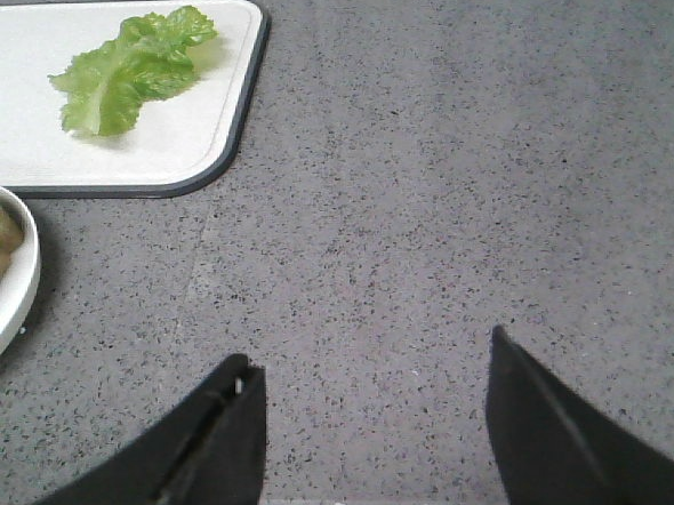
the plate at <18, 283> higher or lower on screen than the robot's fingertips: higher
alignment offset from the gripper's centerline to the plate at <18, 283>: 20.4 cm left and 7.0 cm down
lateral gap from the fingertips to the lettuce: 17.7 cm left
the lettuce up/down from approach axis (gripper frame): 4.0 cm up
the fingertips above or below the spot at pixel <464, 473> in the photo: above
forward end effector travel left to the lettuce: 35.9 cm
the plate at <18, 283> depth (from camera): 33.0 cm
